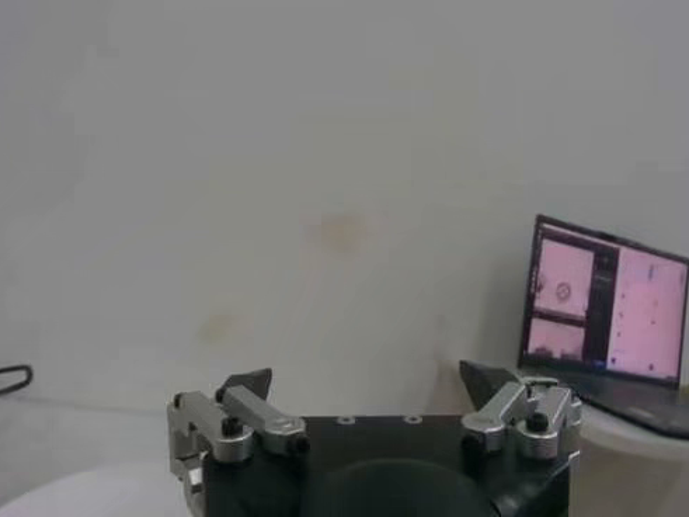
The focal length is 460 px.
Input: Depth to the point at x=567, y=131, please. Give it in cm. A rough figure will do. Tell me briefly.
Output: Depth: 86 centimeters.
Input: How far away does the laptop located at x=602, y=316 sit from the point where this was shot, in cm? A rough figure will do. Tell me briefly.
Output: 79 centimeters.
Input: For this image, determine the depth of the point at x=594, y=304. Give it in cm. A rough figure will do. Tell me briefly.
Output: Depth: 78 centimeters.
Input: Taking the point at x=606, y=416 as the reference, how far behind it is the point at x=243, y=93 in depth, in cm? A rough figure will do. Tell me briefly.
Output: Just about 19 centimeters.
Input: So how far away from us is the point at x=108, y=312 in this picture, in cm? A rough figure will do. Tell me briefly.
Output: Around 67 centimeters.
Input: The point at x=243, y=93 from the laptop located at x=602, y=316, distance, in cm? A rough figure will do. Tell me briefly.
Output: Estimated: 70 centimeters.
